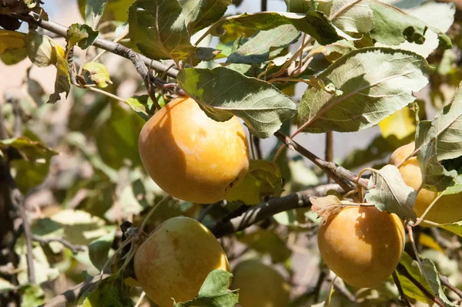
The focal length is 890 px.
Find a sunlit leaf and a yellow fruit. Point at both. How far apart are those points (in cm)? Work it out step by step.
Sunlit leaf: at (363, 89), depth ~ 56.1 cm
Yellow fruit: at (193, 152), depth ~ 53.4 cm
Gap across the image ~ 11.3 cm
Depth gap = 56.1 - 53.4 = 2.7 cm
Total distance = sqrt(gap across the image**2 + depth gap**2) = sqrt(11.3**2 + 2.7**2) = 11.6 cm
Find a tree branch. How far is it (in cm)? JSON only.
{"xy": [97, 43], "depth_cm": 59.8}
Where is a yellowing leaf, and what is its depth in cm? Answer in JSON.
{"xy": [258, 183], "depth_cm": 64.2}
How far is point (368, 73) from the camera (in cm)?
55.7
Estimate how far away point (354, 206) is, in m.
0.564
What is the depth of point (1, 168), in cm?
86.0
